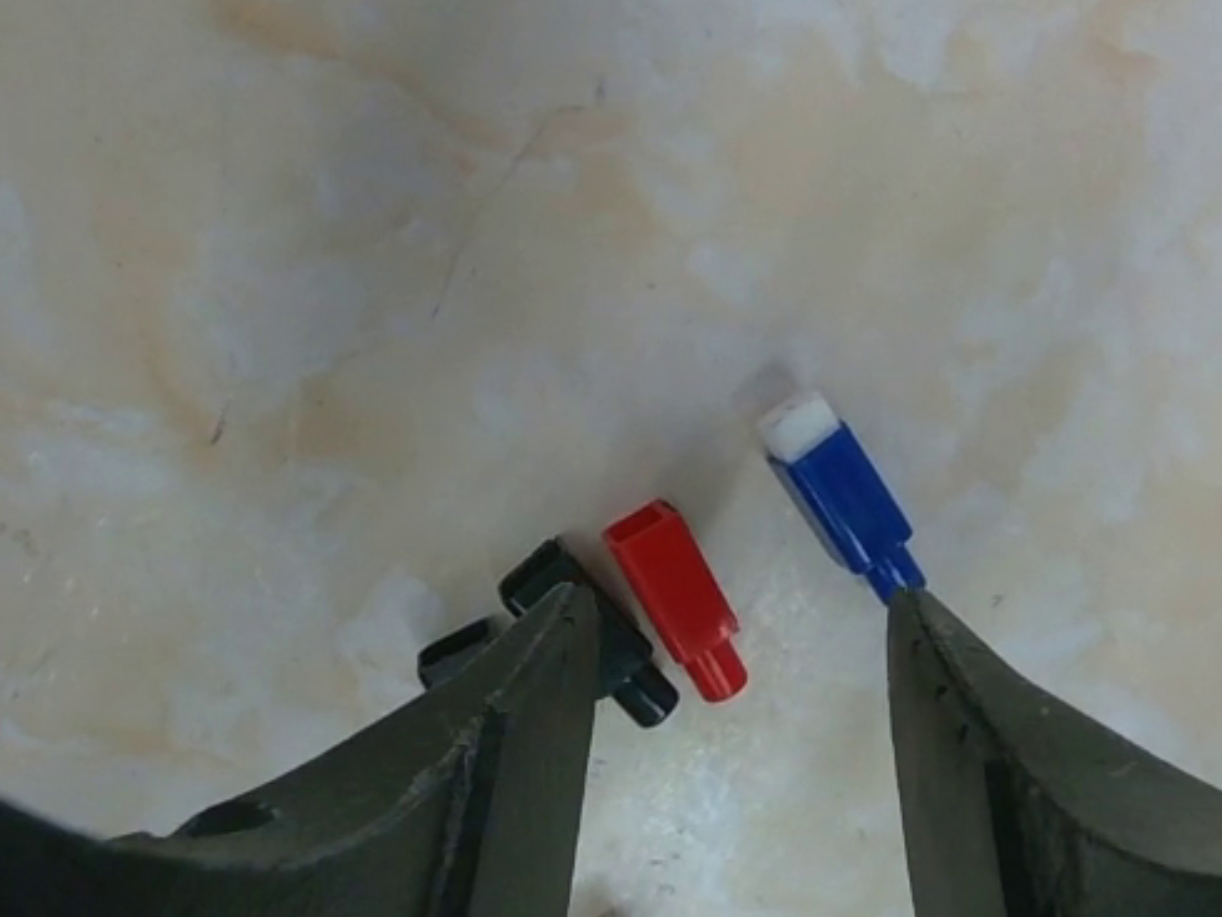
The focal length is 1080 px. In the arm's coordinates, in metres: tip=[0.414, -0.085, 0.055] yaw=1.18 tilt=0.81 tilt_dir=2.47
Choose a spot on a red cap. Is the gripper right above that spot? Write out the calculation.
Red cap: at (675, 598)
Spot straight below the gripper: (694, 581)
Gap right in the picture ≈ -0.003 m
Gap up in the picture ≈ -0.002 m
Picture right, in the arm's axes = (cos(yaw), sin(yaw)) = (cos(1.18), sin(1.18)) = (0.381, 0.925)
Picture up, in the arm's axes = (-sin(yaw), cos(yaw)) = (-0.925, 0.381)
Move = gap right * picture right + gap up * picture up = -0.003 * (0.381, 0.925) + (-0.002) * (-0.925, 0.381) = (0.001, -0.004) m
New position = tip + move = (0.414, -0.085) + (0.001, -0.004) = (0.415, -0.089) m
Distance to move = sqrt(0.001^2 + (-0.004)^2) = 0.004 m
Lined up (within 0.02 m)? 0.004 < 0.02, so yes
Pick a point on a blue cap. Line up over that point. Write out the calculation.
Blue cap: at (838, 493)
Spot straight below the gripper: (694, 581)
Gap right in the picture ≈ 0.025 m
Gap up in the picture ≈ 0.013 m
Picture right, in the arm's axes = (cos(yaw), sin(yaw)) = (cos(1.18), sin(1.18)) = (0.381, 0.925)
Picture up, in the arm's axes = (-sin(yaw), cos(yaw)) = (-0.925, 0.381)
Move = gap right * picture right + gap up * picture up = 0.025 * (0.381, 0.925) + 0.013 * (-0.925, 0.381) = (-0.002, 0.028) m
New position = tip + move = (0.414, -0.085) + (-0.002, 0.028) = (0.412, -0.057) m
Distance to move = sqrt((-0.002)^2 + 0.028^2) = 0.028 m
Lined up before moving (within 0.02 m)? 0.028 >= 0.02, so no
